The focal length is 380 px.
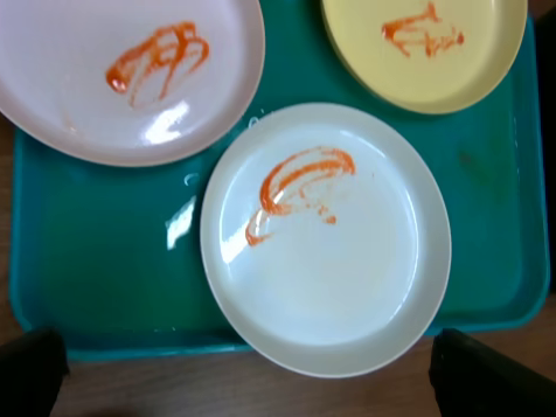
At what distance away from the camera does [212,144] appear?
0.825 ft

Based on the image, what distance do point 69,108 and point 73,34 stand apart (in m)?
0.049

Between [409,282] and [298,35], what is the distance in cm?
21.0

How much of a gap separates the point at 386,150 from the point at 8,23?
26.7 centimetres

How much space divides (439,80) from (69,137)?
0.944ft

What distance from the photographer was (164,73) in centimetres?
25.1

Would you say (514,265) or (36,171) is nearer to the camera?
(36,171)

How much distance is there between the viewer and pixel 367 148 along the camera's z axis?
11.56 inches

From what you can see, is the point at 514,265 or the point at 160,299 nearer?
the point at 160,299

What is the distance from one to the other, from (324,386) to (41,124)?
25.9 centimetres

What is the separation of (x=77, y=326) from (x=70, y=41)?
182mm

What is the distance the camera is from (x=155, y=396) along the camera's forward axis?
24.1 cm

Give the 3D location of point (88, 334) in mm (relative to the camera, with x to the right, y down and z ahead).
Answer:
(-121, 80, 231)

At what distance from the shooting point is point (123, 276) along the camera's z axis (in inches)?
9.45

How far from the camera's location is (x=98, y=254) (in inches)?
9.30

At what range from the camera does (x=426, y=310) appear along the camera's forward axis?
0.289m

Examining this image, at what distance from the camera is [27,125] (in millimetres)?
209

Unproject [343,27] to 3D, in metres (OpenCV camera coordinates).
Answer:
(0.050, -0.139, 0.296)

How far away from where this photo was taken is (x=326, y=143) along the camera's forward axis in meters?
0.284

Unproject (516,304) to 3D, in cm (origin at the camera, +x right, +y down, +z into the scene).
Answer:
(20.5, 8.2, 34.0)
